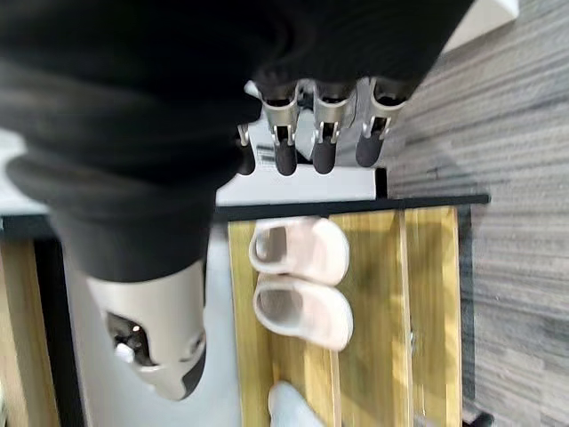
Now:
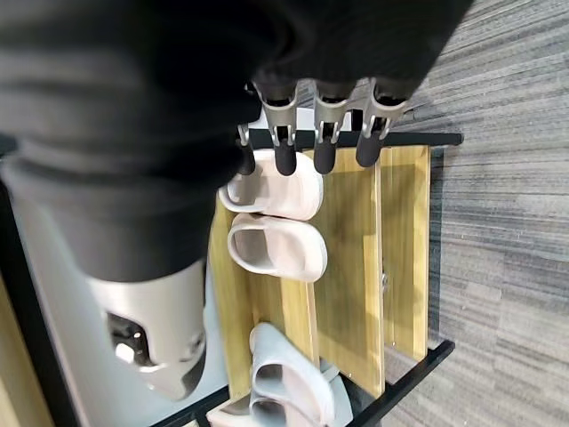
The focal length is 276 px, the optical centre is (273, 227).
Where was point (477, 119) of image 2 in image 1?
[504, 181]
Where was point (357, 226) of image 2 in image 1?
[383, 284]
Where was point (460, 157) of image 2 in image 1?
[489, 216]
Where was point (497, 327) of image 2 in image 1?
[541, 402]
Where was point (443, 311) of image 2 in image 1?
[479, 379]
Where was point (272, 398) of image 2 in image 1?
out of view
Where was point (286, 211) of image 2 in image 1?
[312, 274]
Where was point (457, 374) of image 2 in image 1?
out of view
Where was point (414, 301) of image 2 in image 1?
[446, 365]
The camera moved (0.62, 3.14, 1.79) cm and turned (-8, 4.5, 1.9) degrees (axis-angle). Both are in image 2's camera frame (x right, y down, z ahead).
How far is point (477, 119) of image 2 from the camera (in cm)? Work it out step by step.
Match in image 1: (504, 181)
Lens distortion: small
Corrected for the turn = (504, 181) rotated by (8, -4.5, -1.9) degrees = (474, 137)
Parallax in y = 137 - 119 = 18 px
Pixels from centre = 137 - 227 = -90 px
Depth = (focal length * move down - pixels from centre * move ahead) / parallax = (276 * 3.14 - (-90) * 1.79) / 18 = (866.64 - (-161.1)) / 18 = 1027.74 / 18 = 57.1 cm
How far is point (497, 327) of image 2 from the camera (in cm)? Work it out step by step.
Match in image 1: (541, 402)
Lens distortion: small
Corrected for the turn = (541, 402) rotated by (8, -4.5, -1.9) degrees = (490, 336)
Parallax in y = 336 - 327 = 9 px, too small to triangulate
Estimated depth: about 61.8 cm
